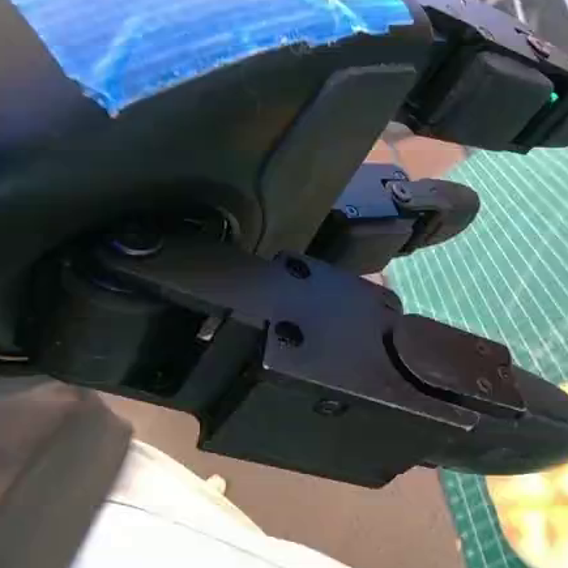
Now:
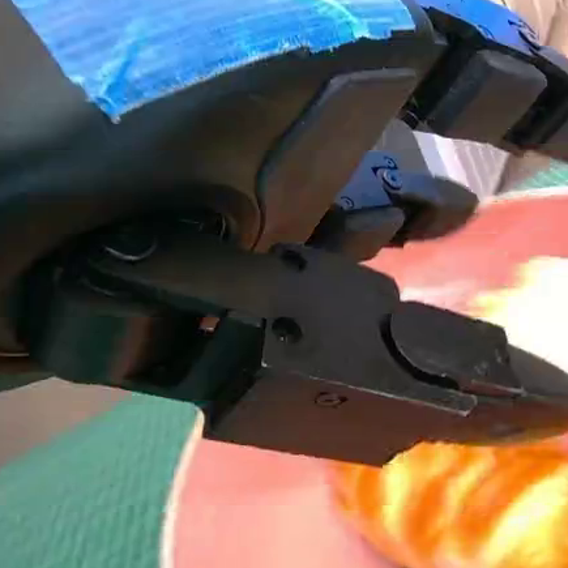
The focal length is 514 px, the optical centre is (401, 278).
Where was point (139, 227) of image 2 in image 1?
on the gripper
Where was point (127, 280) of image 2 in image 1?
on the gripper
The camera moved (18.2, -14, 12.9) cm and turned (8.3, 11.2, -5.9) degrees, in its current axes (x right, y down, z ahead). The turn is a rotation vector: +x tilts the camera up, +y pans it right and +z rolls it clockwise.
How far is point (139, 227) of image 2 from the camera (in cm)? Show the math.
Same point in image 1: it moves with the camera, so can't triangulate
Estimated depth ≈ 6.3 cm
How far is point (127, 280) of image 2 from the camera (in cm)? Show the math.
Same point in image 1: it moves with the camera, so can't triangulate
Estimated depth ≈ 5.9 cm
